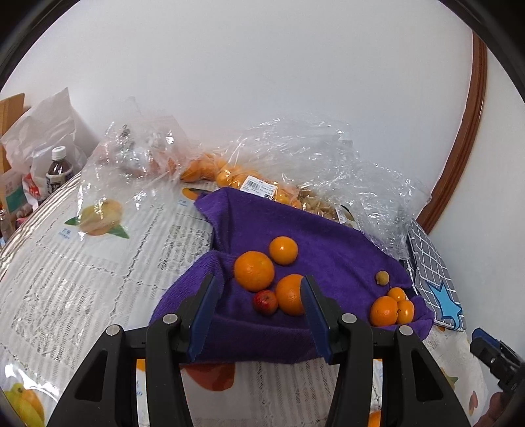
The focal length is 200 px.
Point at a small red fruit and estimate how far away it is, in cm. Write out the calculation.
Location: (265, 301)
Edges: (252, 303), (277, 303)
Size in pixels = 277 - 252 = 25 px
Real size ≈ 2.2 cm
Depth = focal length * real size / size in pixels = 200 * 2.2 / 25 = 17.6 cm
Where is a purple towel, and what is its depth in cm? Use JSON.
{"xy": [336, 254], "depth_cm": 30.5}
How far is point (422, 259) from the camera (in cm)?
37.8
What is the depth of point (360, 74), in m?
0.335
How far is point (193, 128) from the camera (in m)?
0.381
